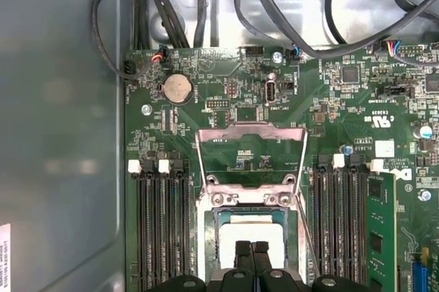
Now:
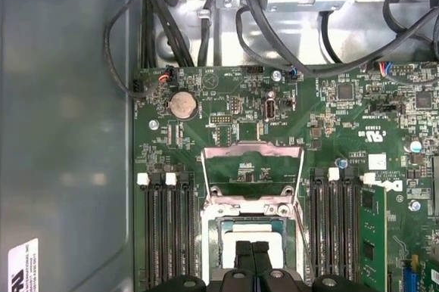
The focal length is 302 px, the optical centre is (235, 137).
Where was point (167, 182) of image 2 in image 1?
[160, 170]
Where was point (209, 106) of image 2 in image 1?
[205, 89]
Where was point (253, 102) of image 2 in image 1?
[253, 85]
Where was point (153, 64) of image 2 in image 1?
[146, 47]
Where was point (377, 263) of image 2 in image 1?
[385, 256]
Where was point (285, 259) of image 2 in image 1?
[287, 253]
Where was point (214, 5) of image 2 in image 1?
out of view
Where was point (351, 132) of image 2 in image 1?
[357, 117]
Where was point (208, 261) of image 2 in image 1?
[204, 254]
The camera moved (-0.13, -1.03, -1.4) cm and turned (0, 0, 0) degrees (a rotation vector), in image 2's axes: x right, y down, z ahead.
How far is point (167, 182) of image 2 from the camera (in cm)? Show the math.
In image 1: (160, 170)
Lens distortion: small
With the camera's turn undone = (160, 170) rotated by (0, 0, 0) degrees = (160, 170)
Shift in y = 170 - 182 = -12 px
Pixels from centre = 170 - 137 = 33 px
Depth = (focal length * move down - pixels from centre * move ahead) / shift = (302 * (-1.03) - 33 * (-1.4)) / (-12) = (-311.06 - (-46.2)) / (-12) = -264.86 / (-12) = 22.1 cm
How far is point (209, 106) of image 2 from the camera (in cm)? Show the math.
In image 1: (205, 89)
Lens distortion: small
With the camera's turn undone = (205, 89) rotated by (0, 0, 0) degrees = (205, 89)
Shift in y = 89 - 106 = -17 px
Pixels from centre = 89 - 137 = -48 px
Depth = (focal length * move down - pixels from centre * move ahead) / shift = (302 * (-1.03) - (-48) * (-1.4)) / (-17) = (-311.06 - 67.2) / (-17) = -378.26 / (-17) = 22.3 cm
